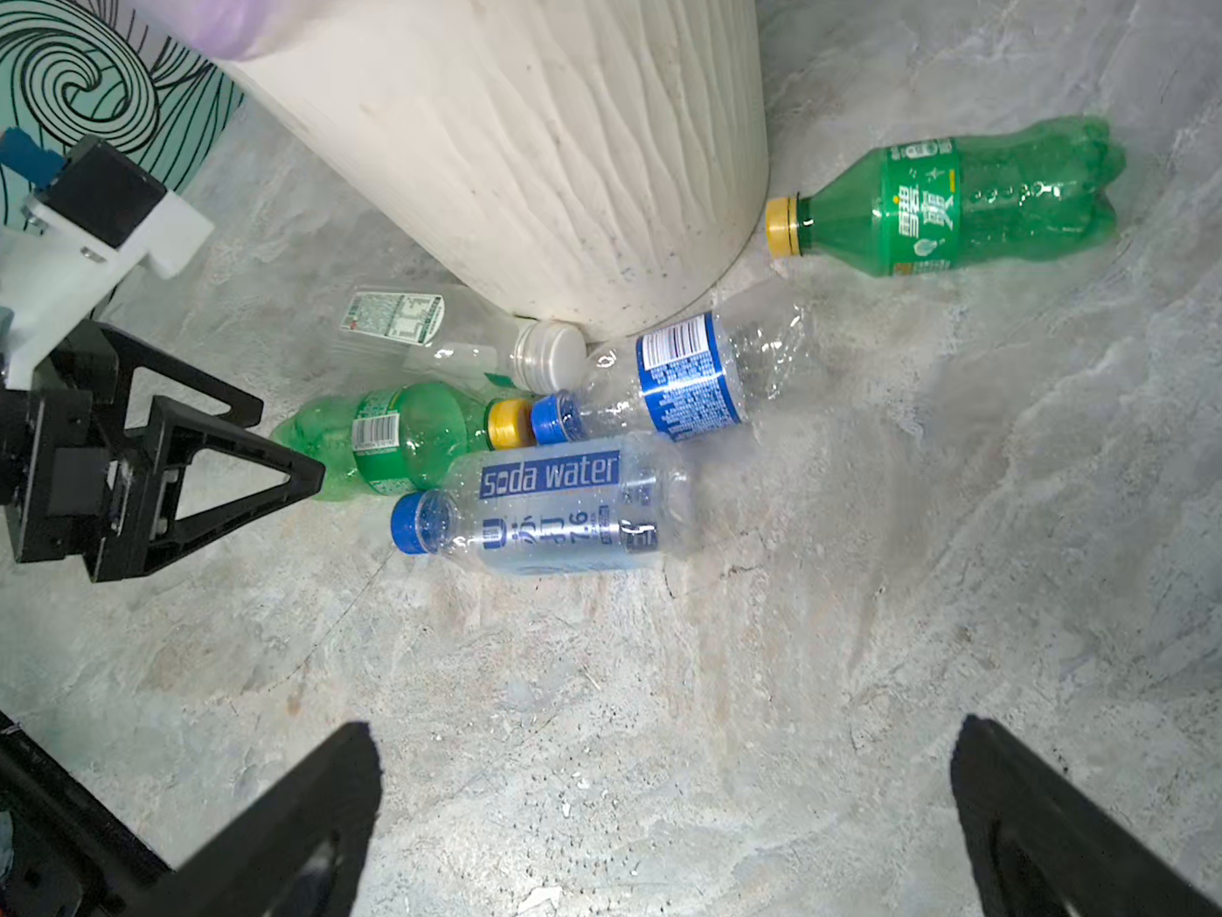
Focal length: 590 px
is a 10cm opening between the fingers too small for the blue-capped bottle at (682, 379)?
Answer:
nope
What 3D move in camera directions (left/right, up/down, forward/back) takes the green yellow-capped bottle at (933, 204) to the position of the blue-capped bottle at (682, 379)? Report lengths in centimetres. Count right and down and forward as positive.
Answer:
(-11.7, +7.6, +0.7)
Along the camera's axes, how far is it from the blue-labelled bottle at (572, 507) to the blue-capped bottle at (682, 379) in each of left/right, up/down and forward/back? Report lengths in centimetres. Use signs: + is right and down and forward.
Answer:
(+5.1, -5.6, +1.1)
